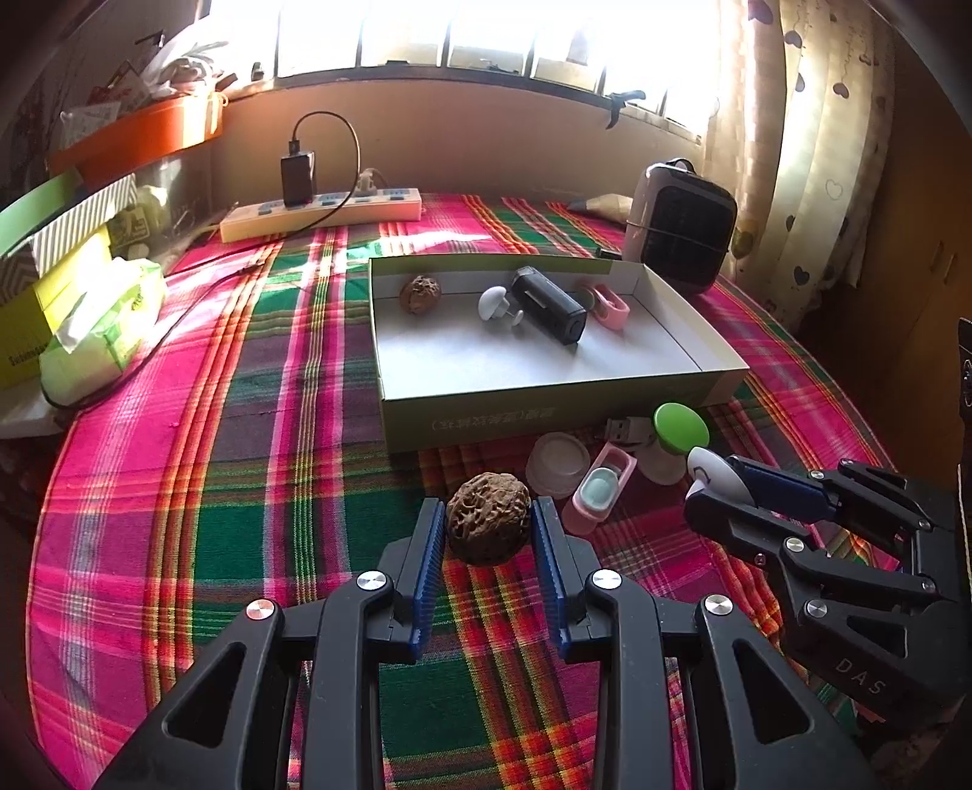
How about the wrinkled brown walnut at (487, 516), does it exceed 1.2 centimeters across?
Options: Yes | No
Yes
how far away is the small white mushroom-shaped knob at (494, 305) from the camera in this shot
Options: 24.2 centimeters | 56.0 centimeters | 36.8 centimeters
24.2 centimeters
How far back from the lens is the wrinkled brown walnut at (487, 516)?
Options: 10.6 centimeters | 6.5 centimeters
10.6 centimeters
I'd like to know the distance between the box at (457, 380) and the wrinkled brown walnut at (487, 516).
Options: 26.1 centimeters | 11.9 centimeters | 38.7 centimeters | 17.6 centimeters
11.9 centimeters
